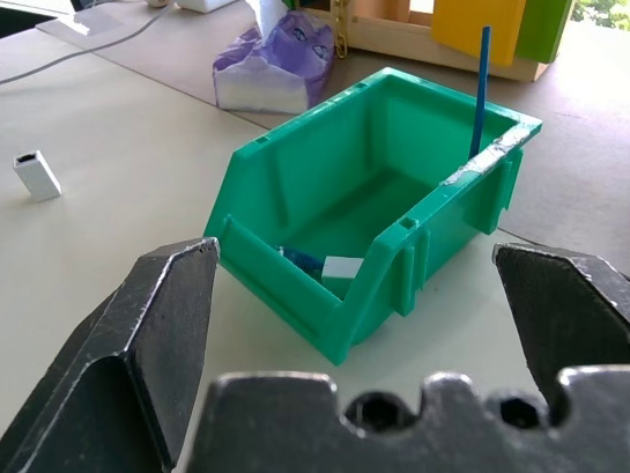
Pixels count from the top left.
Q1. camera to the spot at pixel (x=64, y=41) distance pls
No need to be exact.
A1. 0.65 metres

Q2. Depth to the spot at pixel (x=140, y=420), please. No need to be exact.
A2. 0.06 metres

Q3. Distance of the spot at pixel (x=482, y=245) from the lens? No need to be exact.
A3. 0.30 metres

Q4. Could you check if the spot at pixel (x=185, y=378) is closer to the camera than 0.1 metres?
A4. yes

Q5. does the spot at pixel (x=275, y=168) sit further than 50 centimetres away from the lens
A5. no

